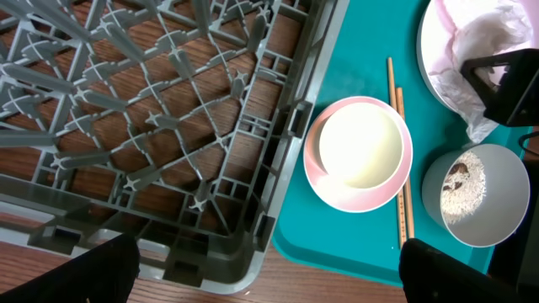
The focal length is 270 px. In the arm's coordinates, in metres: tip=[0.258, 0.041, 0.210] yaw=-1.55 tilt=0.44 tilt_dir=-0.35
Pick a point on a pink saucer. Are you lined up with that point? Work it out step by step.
Pink saucer: pixel (352, 200)
Going straight down, the gripper lands at: (237, 174)
Gap right in the image ≈ 0.118 m
Gap up in the image ≈ -0.023 m
Image right, in the arm's axes = (cos(yaw), sin(yaw)) = (cos(-1.55), sin(-1.55)) = (0.021, -1.000)
Image up, in the arm's axes = (-sin(yaw), cos(yaw)) = (1.000, 0.021)
Move = gap right × image right + gap up × image up = 0.118 × (0.021, -1.000) + (-0.023) × (1.000, 0.021) = (-0.021, -0.118) m
Goal = tip + move = (0.258, 0.041) + (-0.021, -0.118) = (0.237, -0.077) m
Length of the move = √((-0.021)² + (-0.118)²) = 0.120 m
Lined up (within 0.02 m)? 0.120 ≥ 0.02, so no
